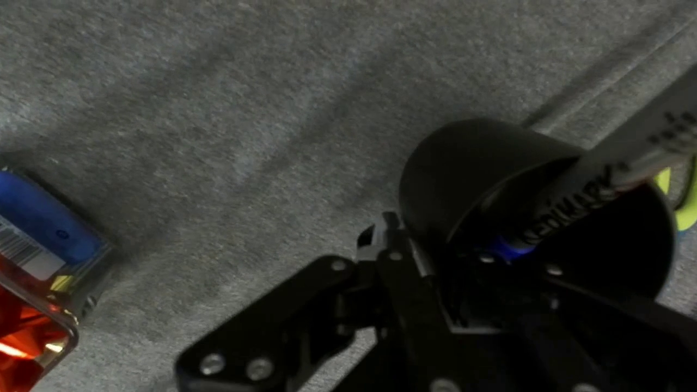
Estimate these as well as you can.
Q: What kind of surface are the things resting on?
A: A grey fabric-like surface
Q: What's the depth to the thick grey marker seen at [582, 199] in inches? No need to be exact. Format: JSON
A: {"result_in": 5}
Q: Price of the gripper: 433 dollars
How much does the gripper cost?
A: 433 dollars
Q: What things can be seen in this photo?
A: A black cup, a marker with a blue tip, a black gripper, a clear container with orange-red contents and a blue part, and something yellow-green.
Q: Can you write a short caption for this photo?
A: A marker with a blue end pokes into a tipped black cup beside a robotic gripper.
